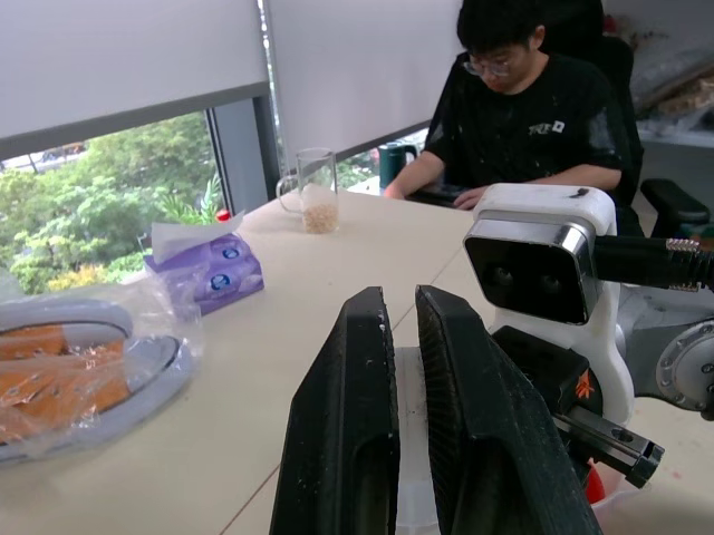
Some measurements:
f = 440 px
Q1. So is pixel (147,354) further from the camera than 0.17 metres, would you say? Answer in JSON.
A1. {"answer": true}

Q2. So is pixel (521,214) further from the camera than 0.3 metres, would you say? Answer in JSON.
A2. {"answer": false}

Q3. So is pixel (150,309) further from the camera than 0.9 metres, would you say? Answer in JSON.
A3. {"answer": false}

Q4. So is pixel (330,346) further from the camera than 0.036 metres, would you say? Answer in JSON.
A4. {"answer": true}

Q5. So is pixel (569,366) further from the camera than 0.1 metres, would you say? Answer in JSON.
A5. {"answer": true}

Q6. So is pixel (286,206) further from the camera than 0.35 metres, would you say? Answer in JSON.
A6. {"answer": true}

